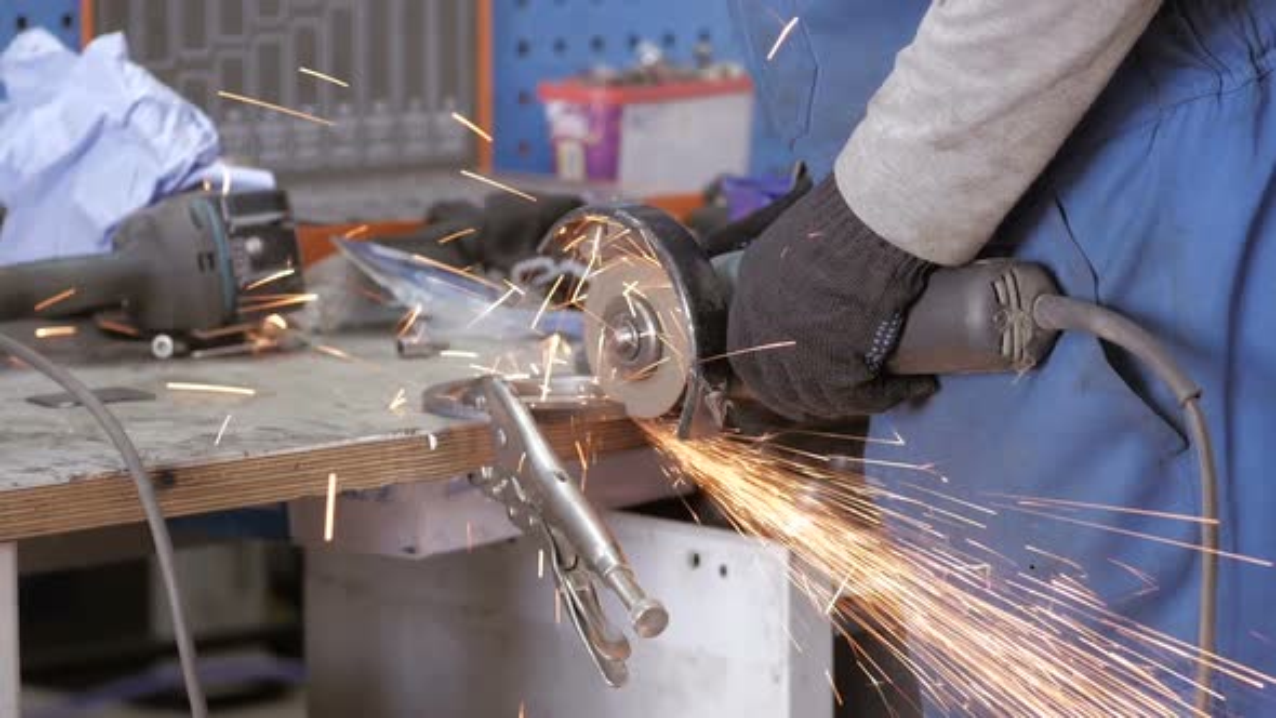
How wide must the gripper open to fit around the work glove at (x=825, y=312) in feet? 0.4
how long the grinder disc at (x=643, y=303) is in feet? 0.4
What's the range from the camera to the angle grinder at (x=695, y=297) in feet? 6.0
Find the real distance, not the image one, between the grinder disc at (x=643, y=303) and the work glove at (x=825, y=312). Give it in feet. 0.5
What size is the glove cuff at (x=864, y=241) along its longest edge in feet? 0.3
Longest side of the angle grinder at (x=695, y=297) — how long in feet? 0.9
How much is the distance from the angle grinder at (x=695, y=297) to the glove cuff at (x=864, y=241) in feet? 0.5
